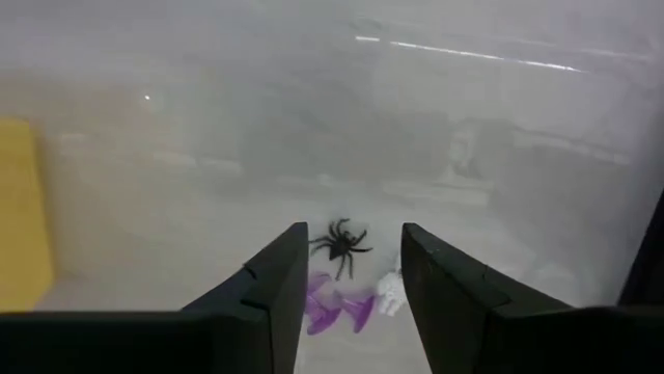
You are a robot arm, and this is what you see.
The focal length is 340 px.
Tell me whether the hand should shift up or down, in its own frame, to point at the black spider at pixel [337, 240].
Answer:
down
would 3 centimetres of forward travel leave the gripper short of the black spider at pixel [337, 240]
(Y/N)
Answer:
Y
